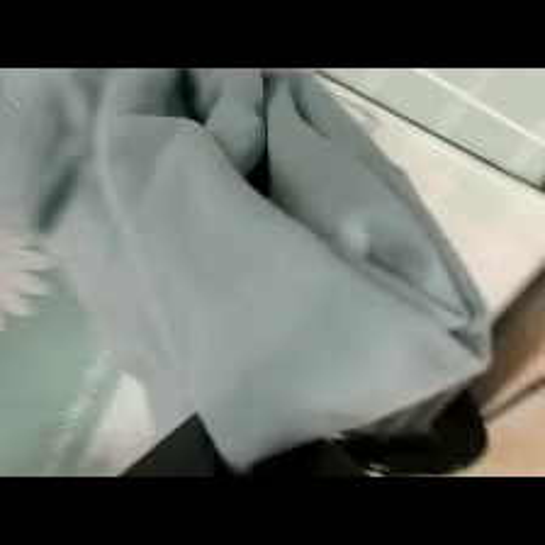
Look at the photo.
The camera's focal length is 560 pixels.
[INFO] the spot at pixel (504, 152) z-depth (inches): 14.1
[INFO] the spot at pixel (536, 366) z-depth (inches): 16.7
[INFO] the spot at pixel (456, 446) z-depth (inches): 16.9
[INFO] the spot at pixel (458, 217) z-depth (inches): 14.8
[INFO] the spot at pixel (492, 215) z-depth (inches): 14.8
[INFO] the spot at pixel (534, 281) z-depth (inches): 15.6
